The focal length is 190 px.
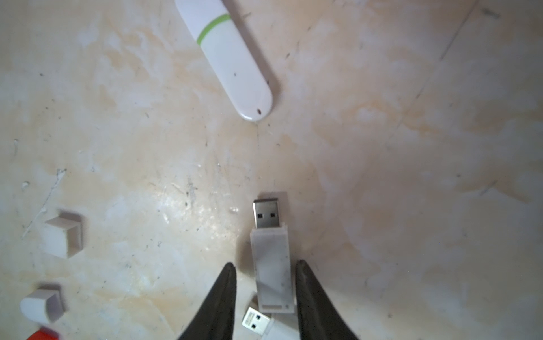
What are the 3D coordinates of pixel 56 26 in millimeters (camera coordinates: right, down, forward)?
(-102, -63, 93)

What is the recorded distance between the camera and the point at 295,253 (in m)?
0.097

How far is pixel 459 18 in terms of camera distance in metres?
0.072

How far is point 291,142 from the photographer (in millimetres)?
88

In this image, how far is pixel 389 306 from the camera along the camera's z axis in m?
0.096

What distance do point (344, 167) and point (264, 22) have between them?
0.069 meters

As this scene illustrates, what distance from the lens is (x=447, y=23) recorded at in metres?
0.073

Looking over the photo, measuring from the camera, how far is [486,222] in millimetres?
83

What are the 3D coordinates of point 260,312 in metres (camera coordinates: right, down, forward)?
(-0.002, 0.073, 0.100)

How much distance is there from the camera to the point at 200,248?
0.103 m

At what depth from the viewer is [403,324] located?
0.096m

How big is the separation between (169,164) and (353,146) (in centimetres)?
8.9

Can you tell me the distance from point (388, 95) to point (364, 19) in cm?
3.0

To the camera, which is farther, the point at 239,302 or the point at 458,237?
the point at 239,302

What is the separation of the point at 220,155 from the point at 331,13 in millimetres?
74

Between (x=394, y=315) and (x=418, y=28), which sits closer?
(x=418, y=28)

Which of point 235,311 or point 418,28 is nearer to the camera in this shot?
point 418,28

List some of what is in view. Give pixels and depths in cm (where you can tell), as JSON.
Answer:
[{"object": "green band", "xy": [213, 28]}, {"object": "white usb drive", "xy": [271, 265], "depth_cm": 9.5}]
